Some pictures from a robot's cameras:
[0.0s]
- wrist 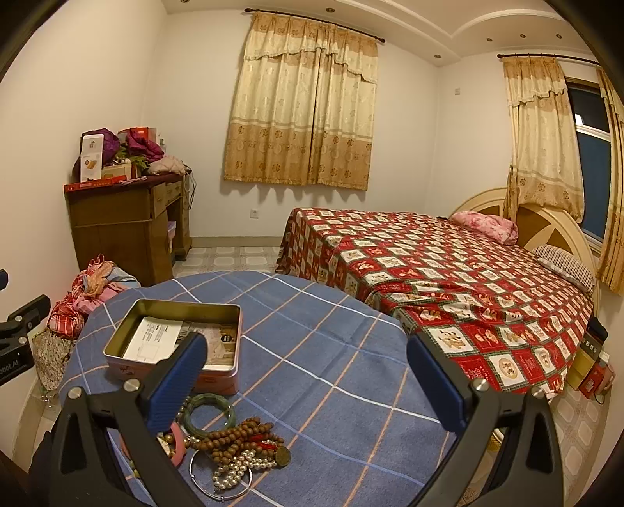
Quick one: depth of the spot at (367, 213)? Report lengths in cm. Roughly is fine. 166
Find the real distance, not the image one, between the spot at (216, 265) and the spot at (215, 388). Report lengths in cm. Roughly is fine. 191
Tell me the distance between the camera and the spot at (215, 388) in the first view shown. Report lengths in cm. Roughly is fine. 26
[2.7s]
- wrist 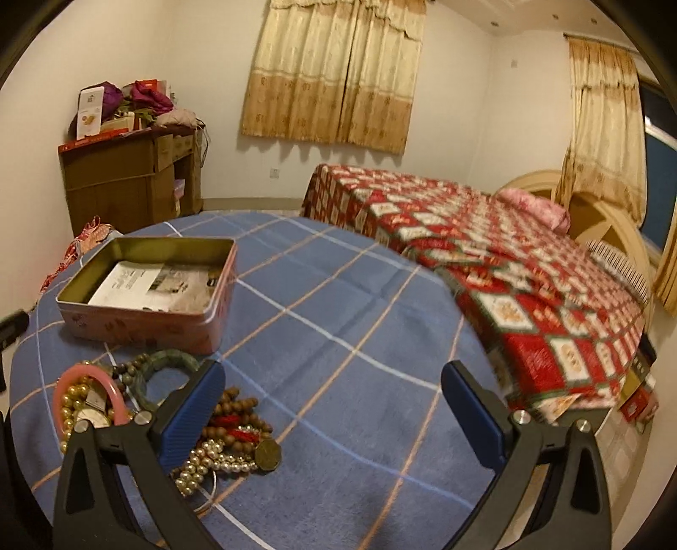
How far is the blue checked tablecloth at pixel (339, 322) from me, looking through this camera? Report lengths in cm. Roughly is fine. 28
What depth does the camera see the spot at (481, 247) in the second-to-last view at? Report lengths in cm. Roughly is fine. 125
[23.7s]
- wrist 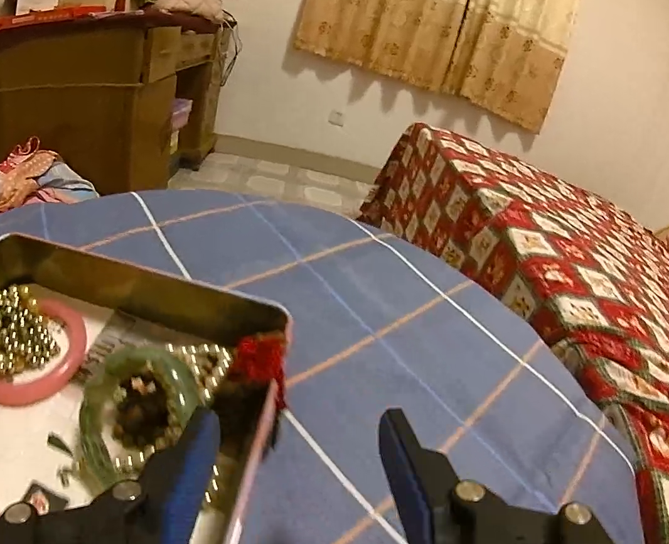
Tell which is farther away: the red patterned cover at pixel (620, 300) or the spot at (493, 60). spot at (493, 60)
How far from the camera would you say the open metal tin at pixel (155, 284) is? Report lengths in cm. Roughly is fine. 20
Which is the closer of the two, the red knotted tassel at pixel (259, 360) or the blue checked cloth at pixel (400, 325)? red knotted tassel
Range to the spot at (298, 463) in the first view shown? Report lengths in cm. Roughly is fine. 20
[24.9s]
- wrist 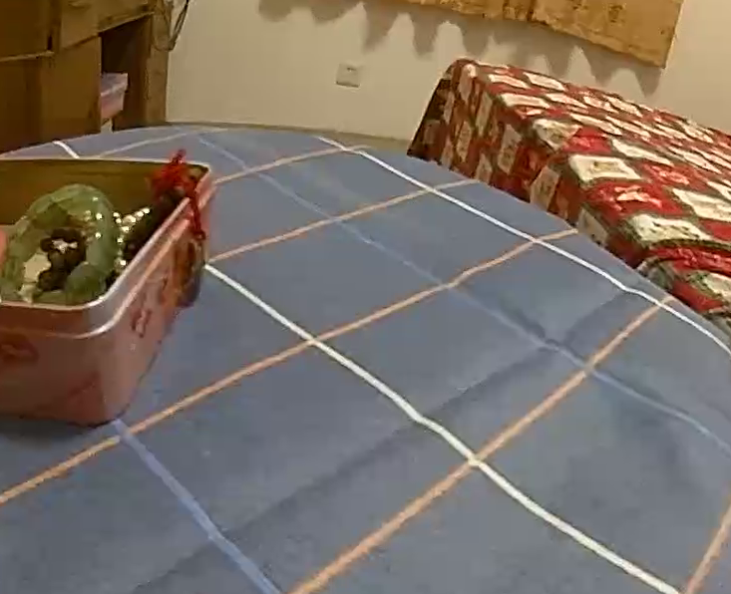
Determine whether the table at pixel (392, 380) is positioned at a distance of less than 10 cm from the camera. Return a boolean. false
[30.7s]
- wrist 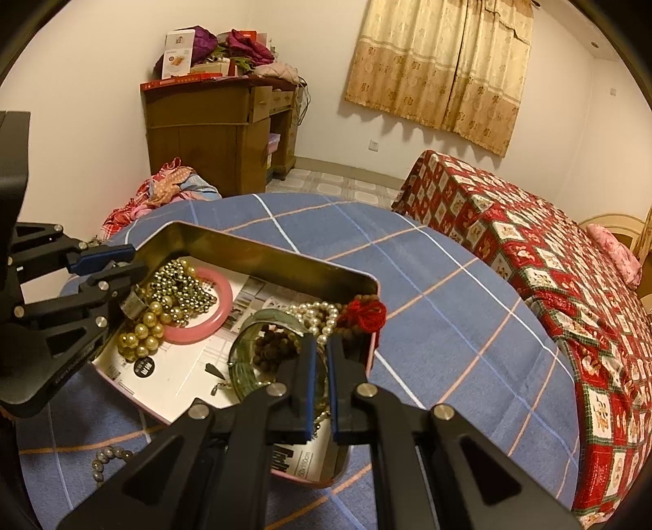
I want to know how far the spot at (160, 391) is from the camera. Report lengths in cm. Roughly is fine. 14
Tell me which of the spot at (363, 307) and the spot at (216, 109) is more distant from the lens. spot at (216, 109)
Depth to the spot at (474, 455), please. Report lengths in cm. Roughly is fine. 4
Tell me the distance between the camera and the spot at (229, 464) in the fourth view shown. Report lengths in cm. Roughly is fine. 20
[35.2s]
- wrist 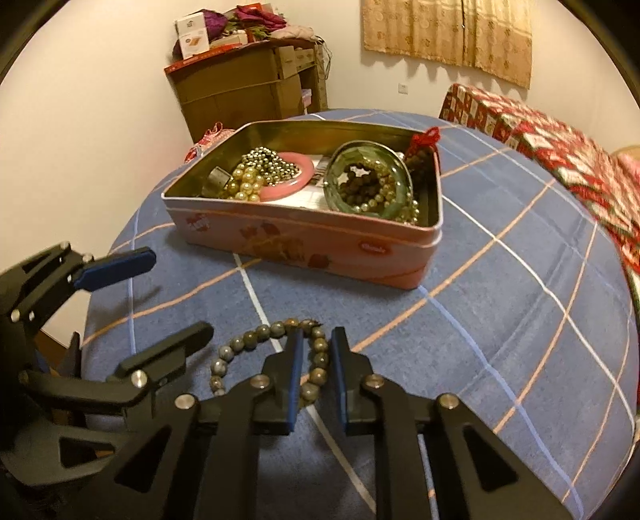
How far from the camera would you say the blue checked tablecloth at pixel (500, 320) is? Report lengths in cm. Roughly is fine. 12
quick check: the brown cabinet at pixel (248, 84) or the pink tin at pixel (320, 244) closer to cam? pink tin
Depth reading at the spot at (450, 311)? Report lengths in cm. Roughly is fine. 13
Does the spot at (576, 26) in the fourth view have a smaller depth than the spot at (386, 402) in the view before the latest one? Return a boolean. false
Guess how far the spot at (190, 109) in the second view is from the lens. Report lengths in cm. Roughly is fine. 157
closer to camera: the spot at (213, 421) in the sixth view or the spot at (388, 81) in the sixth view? spot at (213, 421) in the sixth view
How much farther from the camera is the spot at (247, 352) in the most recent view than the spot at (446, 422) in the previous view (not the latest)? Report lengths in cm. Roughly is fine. 8
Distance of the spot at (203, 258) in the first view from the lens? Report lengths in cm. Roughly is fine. 212
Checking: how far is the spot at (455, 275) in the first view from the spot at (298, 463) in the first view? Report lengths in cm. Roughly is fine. 77
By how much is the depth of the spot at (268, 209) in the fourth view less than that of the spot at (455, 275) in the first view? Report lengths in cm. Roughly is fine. 34
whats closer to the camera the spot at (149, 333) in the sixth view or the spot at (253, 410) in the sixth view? spot at (253, 410) in the sixth view
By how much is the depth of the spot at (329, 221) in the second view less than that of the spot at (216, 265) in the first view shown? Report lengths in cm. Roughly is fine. 85
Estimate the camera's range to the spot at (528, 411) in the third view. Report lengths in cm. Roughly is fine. 25
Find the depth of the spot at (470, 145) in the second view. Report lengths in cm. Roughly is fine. 235
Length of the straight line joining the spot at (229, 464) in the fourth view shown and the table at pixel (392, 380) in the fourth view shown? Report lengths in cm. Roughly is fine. 8
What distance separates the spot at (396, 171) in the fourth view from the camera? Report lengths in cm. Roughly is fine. 46
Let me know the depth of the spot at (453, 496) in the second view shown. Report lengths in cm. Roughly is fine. 12
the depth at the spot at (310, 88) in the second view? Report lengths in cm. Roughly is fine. 171
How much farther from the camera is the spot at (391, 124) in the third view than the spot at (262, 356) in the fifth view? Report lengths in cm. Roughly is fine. 200
